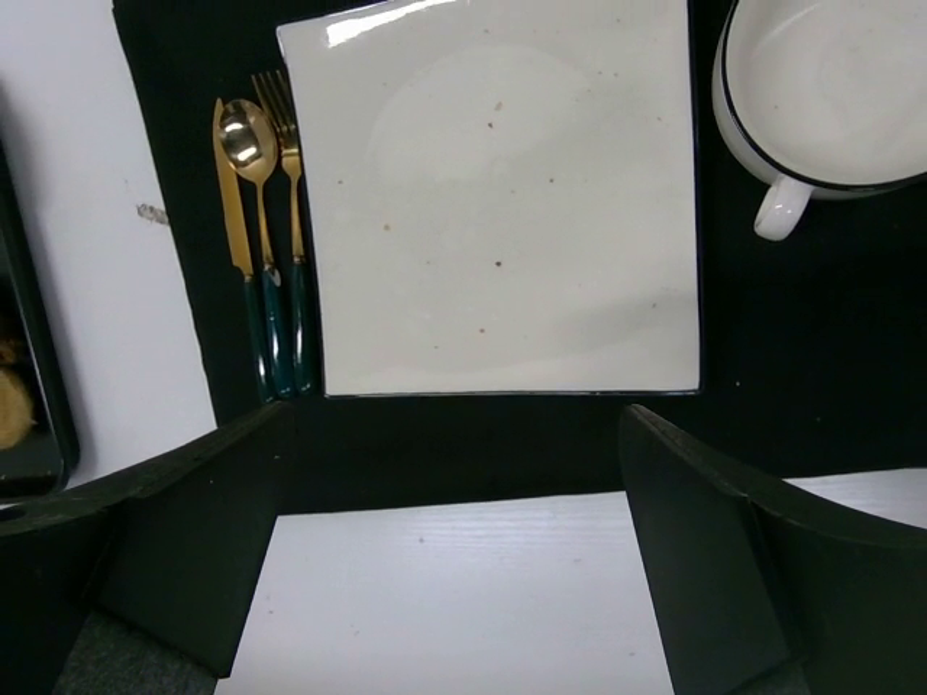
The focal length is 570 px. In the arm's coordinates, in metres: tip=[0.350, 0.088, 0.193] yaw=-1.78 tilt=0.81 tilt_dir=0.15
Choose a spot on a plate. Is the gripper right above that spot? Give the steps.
Plate: at (500, 148)
Going straight down, the gripper lands at: (573, 344)
Gap right in the picture ≈ -0.040 m
Gap up in the picture ≈ 0.103 m
Picture right, in the arm's axes = (cos(yaw), sin(yaw)) = (cos(-1.78), sin(-1.78)) = (-0.208, -0.978)
Picture up, in the arm's axes = (-sin(yaw), cos(yaw)) = (0.978, -0.208)
Move = gap right * picture right + gap up * picture up = -0.040 * (-0.208, -0.978) + 0.103 * (0.978, -0.208) = (0.109, 0.018) m
Goal = tip + move = (0.350, 0.088) + (0.109, 0.018) = (0.459, 0.106) m
Length of the move = sqrt(0.109^2 + 0.018^2) = 0.110 m
Lined up (within 0.02 m)? 0.110 >= 0.02, so no
